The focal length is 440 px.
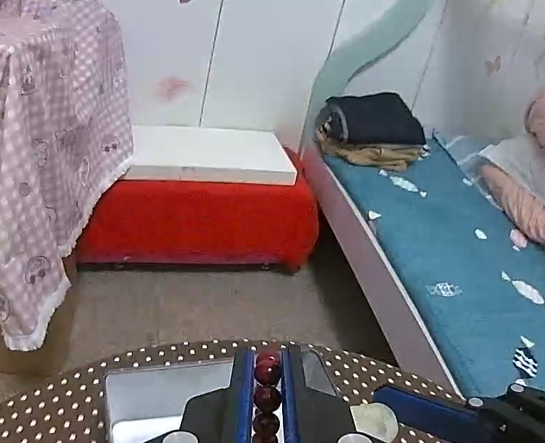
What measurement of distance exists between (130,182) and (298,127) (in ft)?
2.262

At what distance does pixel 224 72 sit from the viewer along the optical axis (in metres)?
1.451

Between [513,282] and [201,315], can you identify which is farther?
[201,315]

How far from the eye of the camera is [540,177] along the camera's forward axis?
128.3 cm

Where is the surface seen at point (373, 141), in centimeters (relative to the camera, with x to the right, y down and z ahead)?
(32.8, -26.1, 139.5)

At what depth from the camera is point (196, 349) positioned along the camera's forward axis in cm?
35.7

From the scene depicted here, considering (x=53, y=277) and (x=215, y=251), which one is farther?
(x=215, y=251)

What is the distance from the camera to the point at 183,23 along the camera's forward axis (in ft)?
4.333

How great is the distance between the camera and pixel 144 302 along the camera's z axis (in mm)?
1330

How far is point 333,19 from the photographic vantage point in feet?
4.627

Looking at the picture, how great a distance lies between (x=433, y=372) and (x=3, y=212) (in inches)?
34.22

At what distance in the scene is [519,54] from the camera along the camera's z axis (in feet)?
5.212

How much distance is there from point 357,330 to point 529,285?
58.1cm

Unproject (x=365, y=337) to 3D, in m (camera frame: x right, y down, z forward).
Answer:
(0.302, 0.372, 1.378)

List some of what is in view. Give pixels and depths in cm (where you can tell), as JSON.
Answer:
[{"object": "box", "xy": [155, 406], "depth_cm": 23.3}, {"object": "dark red bead bracelet", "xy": [267, 416]}]

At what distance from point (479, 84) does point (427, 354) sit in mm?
1285

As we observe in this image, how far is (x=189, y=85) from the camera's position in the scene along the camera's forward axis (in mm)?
1453
